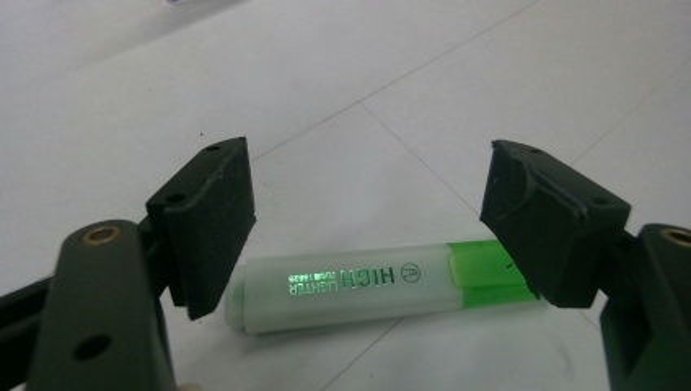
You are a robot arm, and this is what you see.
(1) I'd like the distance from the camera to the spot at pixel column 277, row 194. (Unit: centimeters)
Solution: about 15.5 cm
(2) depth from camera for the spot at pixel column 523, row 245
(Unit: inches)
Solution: about 3.6 in
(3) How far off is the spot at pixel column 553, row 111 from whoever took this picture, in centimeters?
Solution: about 19.0 cm
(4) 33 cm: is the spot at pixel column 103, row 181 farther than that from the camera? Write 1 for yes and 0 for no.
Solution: 0
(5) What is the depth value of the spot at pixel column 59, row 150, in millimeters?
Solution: about 158 mm
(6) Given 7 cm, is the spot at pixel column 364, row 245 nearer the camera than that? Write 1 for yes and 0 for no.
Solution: 0
